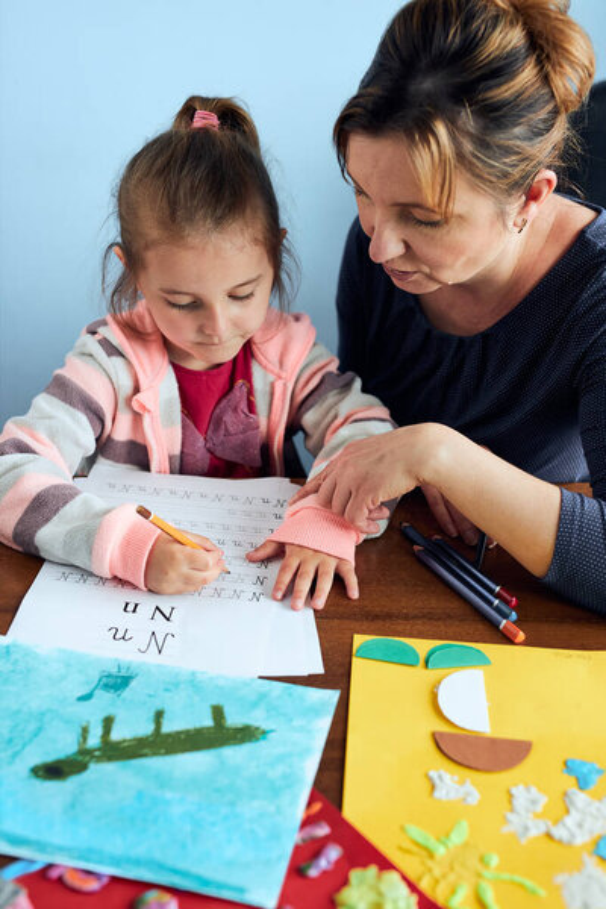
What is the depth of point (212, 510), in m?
0.680
